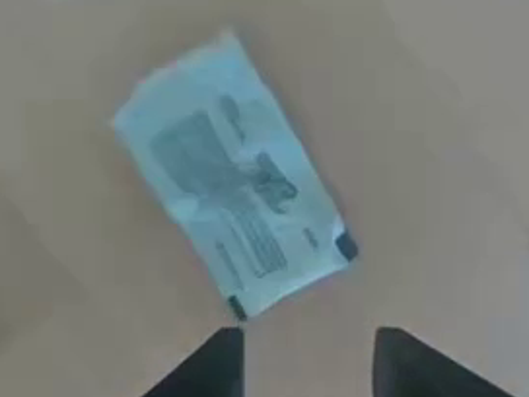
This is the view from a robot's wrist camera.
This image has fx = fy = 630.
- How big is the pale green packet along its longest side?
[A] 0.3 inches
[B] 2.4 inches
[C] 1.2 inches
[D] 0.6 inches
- [B] 2.4 inches
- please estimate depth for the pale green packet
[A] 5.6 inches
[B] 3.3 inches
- [A] 5.6 inches
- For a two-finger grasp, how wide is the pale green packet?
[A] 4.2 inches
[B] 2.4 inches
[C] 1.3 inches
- [C] 1.3 inches
